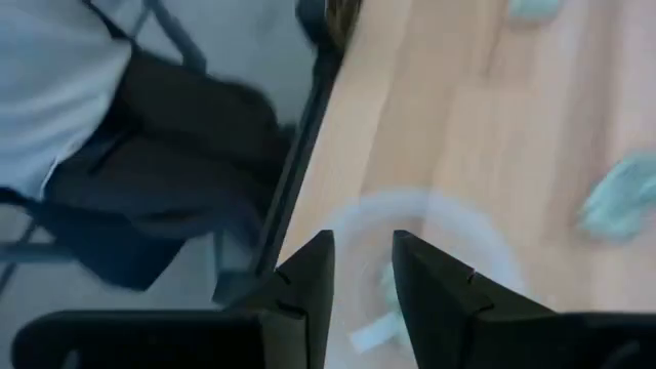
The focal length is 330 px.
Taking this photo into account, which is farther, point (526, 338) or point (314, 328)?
point (314, 328)

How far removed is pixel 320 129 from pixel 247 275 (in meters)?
0.121

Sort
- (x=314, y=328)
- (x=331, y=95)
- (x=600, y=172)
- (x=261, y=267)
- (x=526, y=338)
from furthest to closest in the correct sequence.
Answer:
(x=331, y=95) → (x=261, y=267) → (x=600, y=172) → (x=314, y=328) → (x=526, y=338)

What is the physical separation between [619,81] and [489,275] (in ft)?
0.477

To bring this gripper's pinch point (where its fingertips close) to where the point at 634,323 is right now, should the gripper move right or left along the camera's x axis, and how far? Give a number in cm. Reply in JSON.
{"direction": "right", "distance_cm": 2.2}

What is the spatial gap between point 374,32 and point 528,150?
0.495 feet

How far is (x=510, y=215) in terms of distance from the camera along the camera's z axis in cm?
19.9

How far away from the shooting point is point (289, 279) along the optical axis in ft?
0.233

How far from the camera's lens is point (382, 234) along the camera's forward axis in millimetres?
220

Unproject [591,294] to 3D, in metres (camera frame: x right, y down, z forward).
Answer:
(0.140, 0.057, 0.176)

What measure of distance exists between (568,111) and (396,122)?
0.353 feet

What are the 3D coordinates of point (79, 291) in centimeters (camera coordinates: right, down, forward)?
(-92.9, 38.2, 122.2)

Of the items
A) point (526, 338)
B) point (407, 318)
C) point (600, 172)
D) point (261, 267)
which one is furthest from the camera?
point (261, 267)

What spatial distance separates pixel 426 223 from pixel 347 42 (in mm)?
161

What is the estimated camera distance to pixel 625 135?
194mm

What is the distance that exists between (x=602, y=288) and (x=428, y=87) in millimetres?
161

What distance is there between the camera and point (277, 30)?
1.434m

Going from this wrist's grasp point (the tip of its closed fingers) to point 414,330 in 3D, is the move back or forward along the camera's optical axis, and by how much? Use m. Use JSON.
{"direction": "back", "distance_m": 0.023}

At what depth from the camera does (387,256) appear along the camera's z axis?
0.214 meters

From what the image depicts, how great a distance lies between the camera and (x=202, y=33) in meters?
1.588

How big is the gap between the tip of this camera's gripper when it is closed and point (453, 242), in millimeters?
117

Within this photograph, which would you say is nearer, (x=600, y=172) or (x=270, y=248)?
(x=600, y=172)

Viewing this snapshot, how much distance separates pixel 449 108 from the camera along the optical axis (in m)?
0.233

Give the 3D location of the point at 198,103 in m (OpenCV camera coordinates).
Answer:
(-0.242, -0.157, 0.610)

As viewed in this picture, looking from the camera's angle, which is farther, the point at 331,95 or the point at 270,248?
the point at 331,95

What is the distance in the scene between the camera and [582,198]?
0.626 ft

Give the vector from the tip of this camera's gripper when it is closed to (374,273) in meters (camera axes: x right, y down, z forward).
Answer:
(0.018, 0.036, 0.104)
